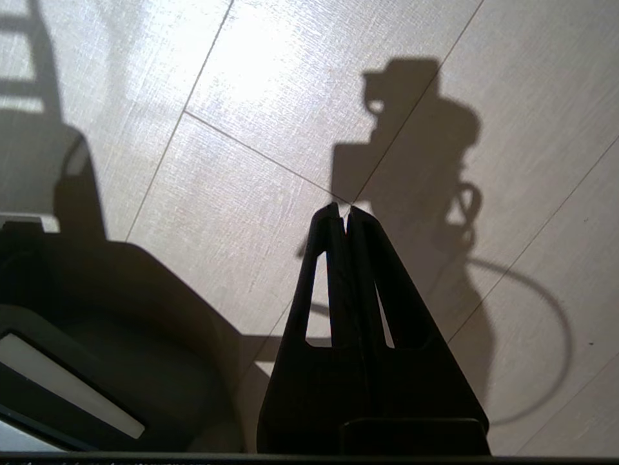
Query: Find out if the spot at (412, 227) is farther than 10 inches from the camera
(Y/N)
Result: Y.
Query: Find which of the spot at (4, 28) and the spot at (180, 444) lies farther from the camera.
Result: The spot at (4, 28).
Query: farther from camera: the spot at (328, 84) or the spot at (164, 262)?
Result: The spot at (164, 262).
